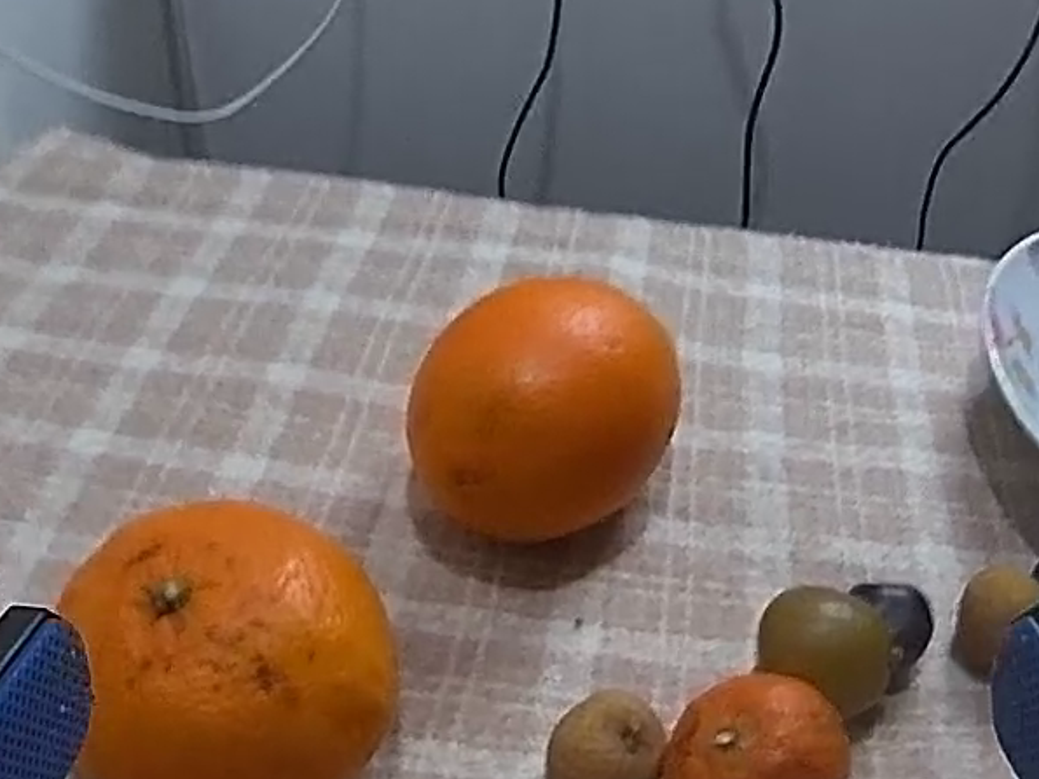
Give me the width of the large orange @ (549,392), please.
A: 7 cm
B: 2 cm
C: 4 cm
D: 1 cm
A

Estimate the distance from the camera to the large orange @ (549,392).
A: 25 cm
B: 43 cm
A

